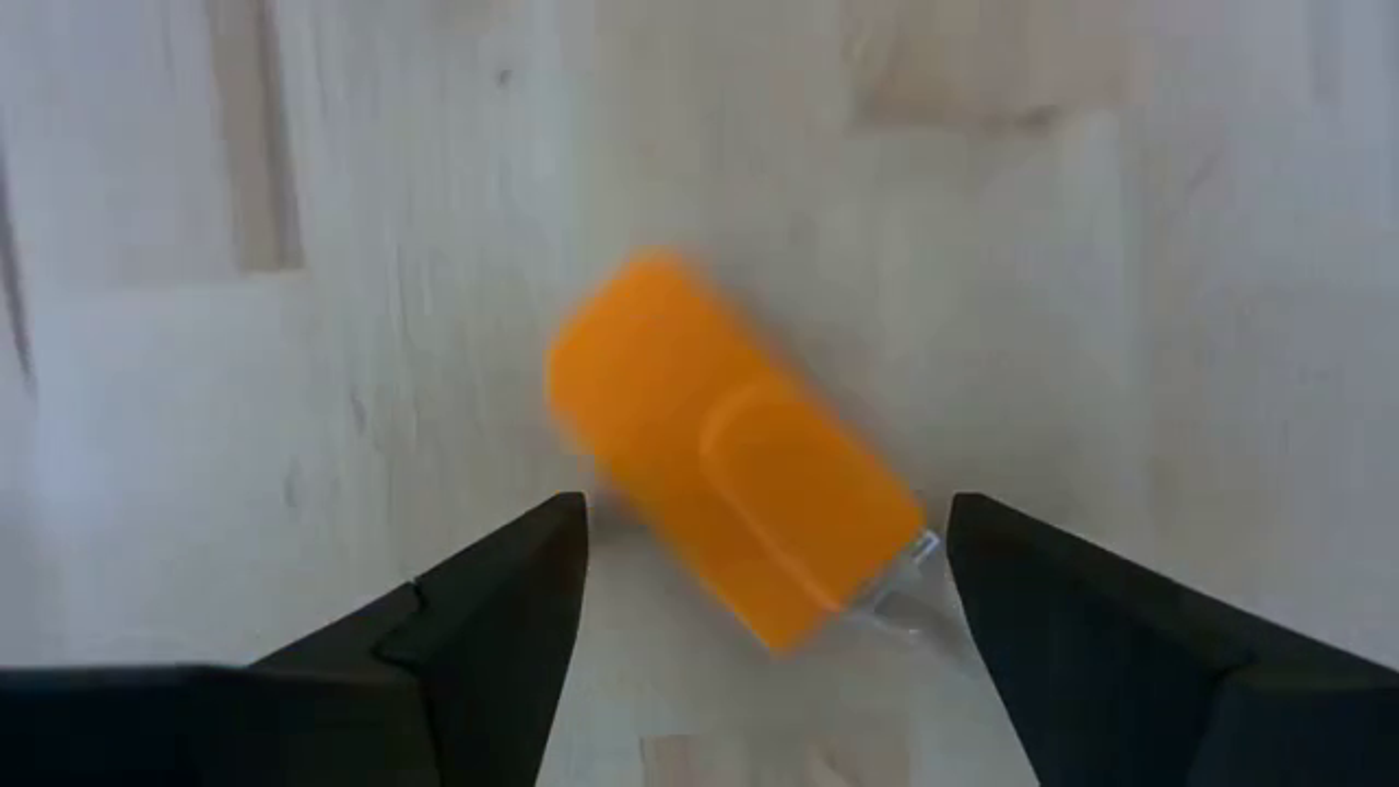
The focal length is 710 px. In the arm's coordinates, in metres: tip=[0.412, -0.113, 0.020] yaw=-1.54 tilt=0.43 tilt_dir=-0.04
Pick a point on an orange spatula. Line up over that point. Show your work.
Orange spatula: pixel (783, 512)
Where the gripper would land: (770, 523)
Gap right in the image ≈ 0.001 m
Gap up in the image ≈ 0.002 m
Image right, in the arm's axes = (cos(yaw), sin(yaw)) = (cos(-1.54), sin(-1.54)) = (0.031, -1.000)
Image up, in the arm's axes = (-sin(yaw), cos(yaw)) = (1.000, 0.031)
Move = gap right × image right + gap up × image up = 0.001 × (0.031, -1.000) + 0.002 × (1.000, 0.031) = (0.002, -0.001) m
Goal = tip + move = (0.412, -0.113) + (0.002, -0.001) = (0.414, -0.114) m
Length of the move = √(0.002² + (-0.001)²) = 0.002 m
Lined up before the move (within 0.02 m)? 0.002 < 0.02, so yes
